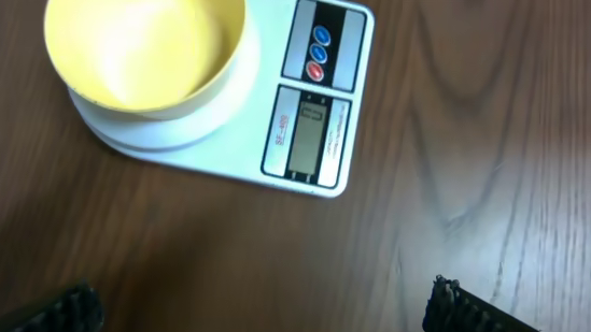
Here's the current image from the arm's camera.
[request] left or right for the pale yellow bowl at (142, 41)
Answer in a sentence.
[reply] To line up with the pale yellow bowl at (142, 41), the gripper must shift left.
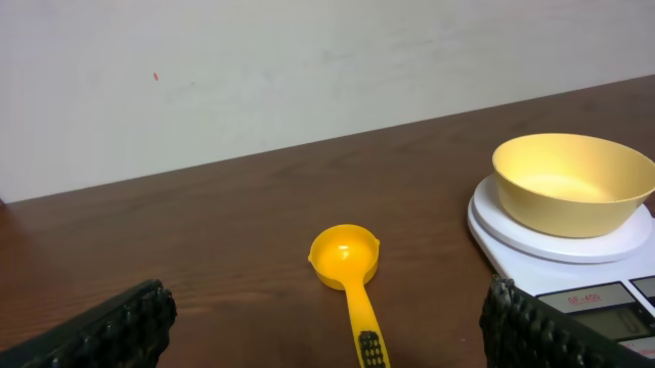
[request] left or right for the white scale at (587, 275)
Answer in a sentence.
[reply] To line up with the white scale at (587, 275), the gripper must shift right.
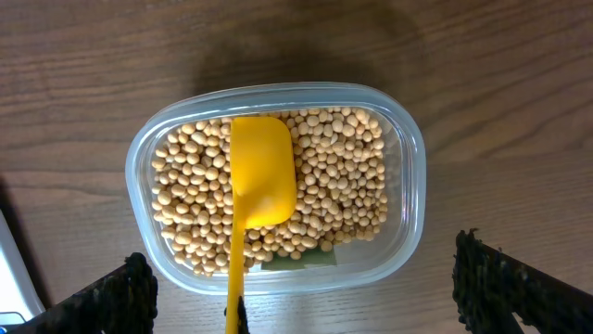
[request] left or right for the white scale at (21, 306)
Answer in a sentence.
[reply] To line up with the white scale at (21, 306), the gripper must shift left.
